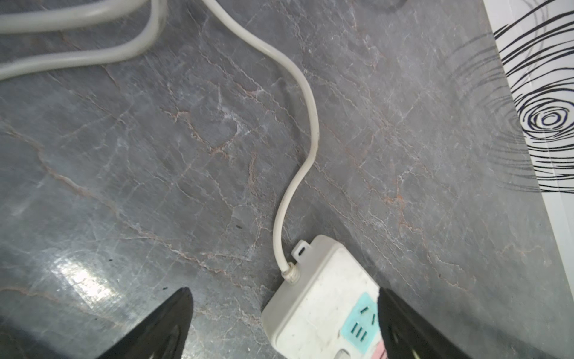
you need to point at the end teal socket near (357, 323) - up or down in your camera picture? Down
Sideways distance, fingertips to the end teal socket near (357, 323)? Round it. 6 cm right
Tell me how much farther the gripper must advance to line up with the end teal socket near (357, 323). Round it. 3 cm
